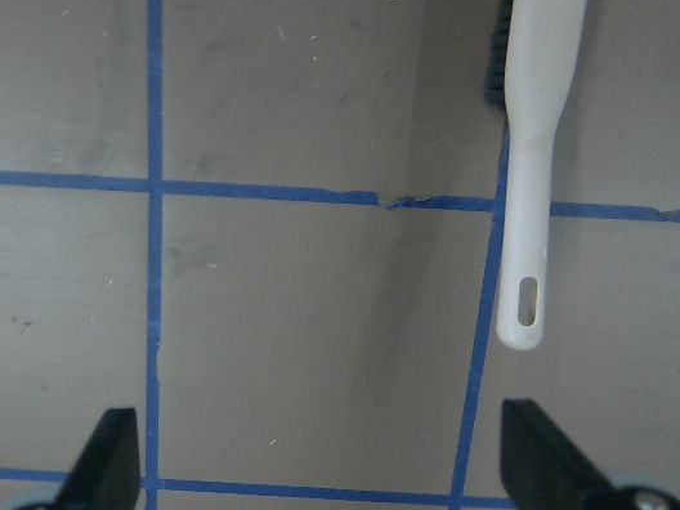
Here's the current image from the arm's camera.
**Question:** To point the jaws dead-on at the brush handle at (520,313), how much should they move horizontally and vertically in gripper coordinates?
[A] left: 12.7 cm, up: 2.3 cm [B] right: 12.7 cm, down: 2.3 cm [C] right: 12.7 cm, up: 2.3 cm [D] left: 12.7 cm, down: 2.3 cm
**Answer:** [B] right: 12.7 cm, down: 2.3 cm

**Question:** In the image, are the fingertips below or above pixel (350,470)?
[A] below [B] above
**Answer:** [B] above

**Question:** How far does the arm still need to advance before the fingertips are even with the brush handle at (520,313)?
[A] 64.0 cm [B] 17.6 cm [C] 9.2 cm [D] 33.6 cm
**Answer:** [B] 17.6 cm

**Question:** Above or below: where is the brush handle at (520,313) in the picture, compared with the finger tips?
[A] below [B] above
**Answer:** [B] above

